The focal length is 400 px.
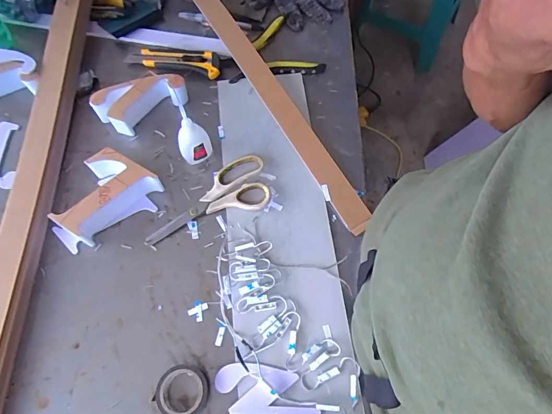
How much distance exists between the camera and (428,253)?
0.291 m

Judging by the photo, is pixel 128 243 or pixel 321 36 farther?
pixel 321 36

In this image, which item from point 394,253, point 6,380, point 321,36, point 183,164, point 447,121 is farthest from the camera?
point 447,121

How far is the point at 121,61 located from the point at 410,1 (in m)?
1.654

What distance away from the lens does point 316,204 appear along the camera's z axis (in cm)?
55.2

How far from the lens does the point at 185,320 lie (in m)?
0.491

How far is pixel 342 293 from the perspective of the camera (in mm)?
497

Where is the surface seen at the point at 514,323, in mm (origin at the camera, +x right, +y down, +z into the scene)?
(144, 70, 239)

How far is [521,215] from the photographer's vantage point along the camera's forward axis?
0.832 ft

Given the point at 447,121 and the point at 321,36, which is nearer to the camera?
the point at 321,36

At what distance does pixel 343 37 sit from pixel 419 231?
49.8 centimetres

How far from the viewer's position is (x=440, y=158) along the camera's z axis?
136.5 cm

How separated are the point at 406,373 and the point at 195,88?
1.695 feet

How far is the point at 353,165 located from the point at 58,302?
439mm

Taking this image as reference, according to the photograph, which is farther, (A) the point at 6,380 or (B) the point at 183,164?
(B) the point at 183,164

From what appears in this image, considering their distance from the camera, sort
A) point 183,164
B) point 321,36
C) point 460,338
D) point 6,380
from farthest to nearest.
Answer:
point 321,36, point 183,164, point 6,380, point 460,338

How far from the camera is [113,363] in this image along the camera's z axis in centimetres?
47.4

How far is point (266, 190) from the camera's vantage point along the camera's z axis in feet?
1.781

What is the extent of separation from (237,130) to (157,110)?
0.130m

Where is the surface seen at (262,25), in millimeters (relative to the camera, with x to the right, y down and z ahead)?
(-23, -318, 695)

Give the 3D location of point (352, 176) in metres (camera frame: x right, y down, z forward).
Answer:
(0.112, -0.045, 0.577)

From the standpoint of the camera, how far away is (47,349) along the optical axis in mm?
476

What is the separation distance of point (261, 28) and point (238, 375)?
0.560m
